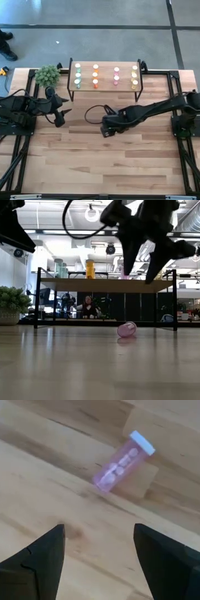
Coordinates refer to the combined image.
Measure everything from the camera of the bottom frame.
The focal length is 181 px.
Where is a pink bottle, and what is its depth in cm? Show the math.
Position in the image: (122, 461)
Edge pixels: (97, 488), (145, 439)
Apparent size = √((145 − 97)² + (488 − 439)²) = 69 px
True size ≈ 7.0 cm
Depth = focal length × true size / apparent size = 181 × 7.0 / 69 = 18.4 cm
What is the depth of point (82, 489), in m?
0.206
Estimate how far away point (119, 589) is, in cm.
22.3
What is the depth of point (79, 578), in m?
0.233
